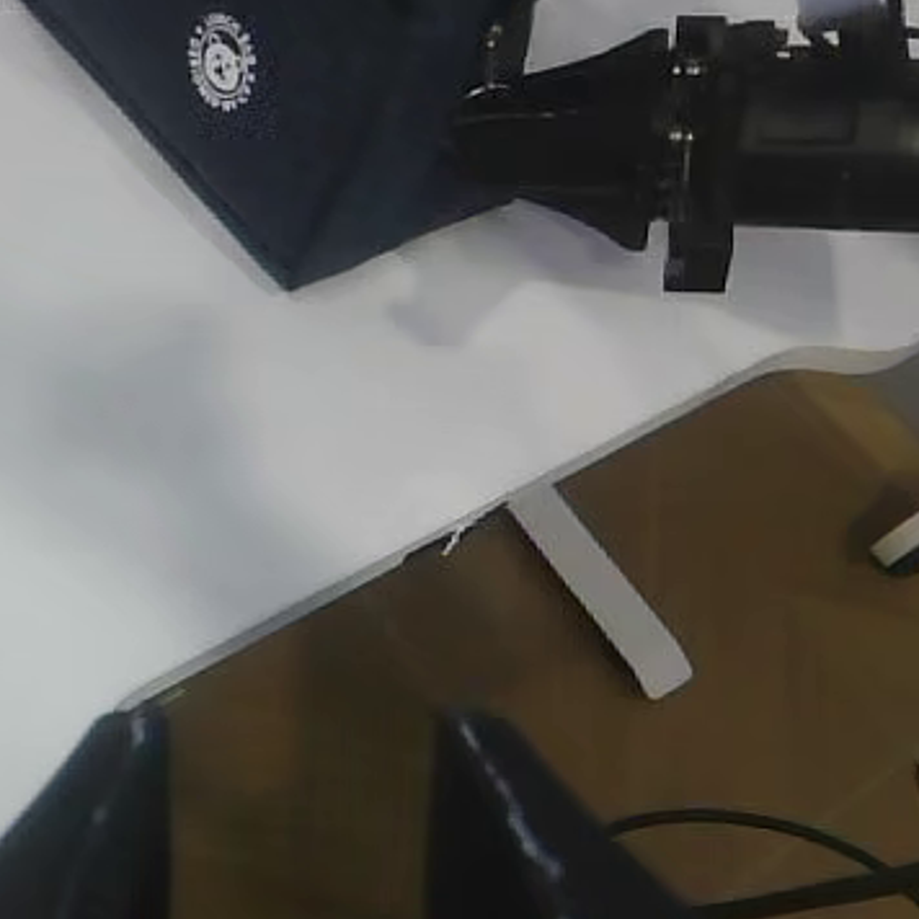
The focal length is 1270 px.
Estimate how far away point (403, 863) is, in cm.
112.2
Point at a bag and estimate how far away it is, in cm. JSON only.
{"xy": [287, 40], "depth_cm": 44.2}
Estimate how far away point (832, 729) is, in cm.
126.5
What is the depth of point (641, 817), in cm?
117.6
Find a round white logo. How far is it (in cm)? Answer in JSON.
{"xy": [218, 47], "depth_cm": 46.5}
